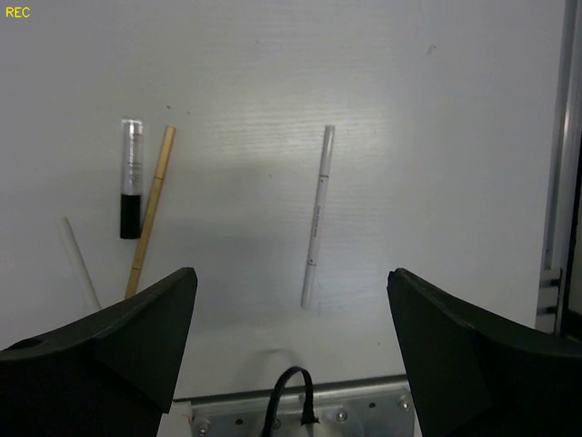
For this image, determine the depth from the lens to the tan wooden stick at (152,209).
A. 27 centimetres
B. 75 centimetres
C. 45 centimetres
A. 27 centimetres
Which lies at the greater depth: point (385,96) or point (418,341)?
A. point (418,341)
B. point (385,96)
B. point (385,96)
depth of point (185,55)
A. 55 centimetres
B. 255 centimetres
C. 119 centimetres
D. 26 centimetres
D. 26 centimetres
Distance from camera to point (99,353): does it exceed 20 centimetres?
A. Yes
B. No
B. No
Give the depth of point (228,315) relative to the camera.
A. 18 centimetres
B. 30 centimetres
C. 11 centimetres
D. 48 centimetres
B. 30 centimetres
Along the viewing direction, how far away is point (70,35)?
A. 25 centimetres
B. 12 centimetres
A. 25 centimetres
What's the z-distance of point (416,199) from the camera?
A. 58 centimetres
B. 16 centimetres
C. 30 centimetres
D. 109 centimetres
C. 30 centimetres
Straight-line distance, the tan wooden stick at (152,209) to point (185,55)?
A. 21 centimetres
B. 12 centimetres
B. 12 centimetres
